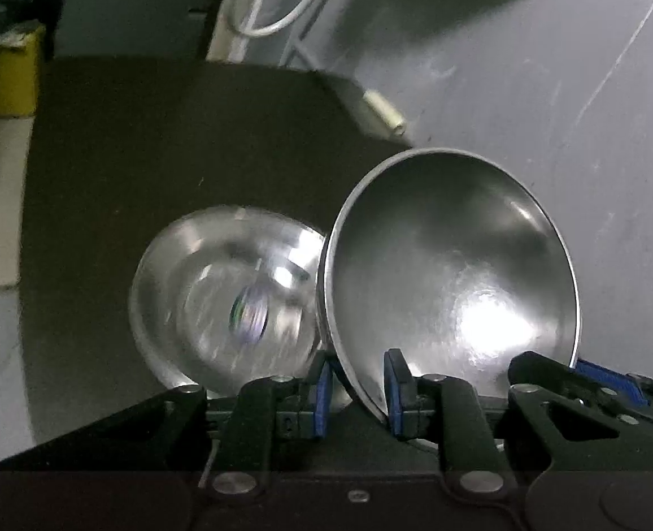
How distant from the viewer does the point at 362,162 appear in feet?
1.63

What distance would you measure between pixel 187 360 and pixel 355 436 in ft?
0.38

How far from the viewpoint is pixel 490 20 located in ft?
1.43

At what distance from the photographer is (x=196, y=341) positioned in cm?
25.9

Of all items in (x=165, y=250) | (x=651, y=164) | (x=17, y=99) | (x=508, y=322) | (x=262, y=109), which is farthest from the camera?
(x=17, y=99)

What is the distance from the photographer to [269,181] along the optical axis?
15.98 inches

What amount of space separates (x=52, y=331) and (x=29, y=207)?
0.12 metres

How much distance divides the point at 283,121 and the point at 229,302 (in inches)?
11.48

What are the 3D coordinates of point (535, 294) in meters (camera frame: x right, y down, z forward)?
(0.103, 0.015, 0.191)

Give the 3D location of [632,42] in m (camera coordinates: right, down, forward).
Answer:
(0.303, -0.227, 0.301)

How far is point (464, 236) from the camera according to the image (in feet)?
0.65

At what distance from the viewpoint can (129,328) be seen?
0.25 meters

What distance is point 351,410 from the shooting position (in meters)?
0.27

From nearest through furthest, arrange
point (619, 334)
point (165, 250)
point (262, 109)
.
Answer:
point (165, 250), point (619, 334), point (262, 109)

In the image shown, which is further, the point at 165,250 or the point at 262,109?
the point at 262,109

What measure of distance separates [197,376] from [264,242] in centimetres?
12.0

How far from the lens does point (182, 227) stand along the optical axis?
0.28 meters

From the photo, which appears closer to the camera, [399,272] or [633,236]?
[399,272]

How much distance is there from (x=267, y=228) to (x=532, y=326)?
7.99 inches

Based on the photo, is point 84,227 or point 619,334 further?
point 619,334

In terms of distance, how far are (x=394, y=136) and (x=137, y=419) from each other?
55.3 cm

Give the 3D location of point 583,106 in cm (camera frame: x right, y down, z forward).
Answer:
(26.9, -17.0, 36.6)

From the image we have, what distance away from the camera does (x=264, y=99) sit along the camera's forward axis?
1.701ft
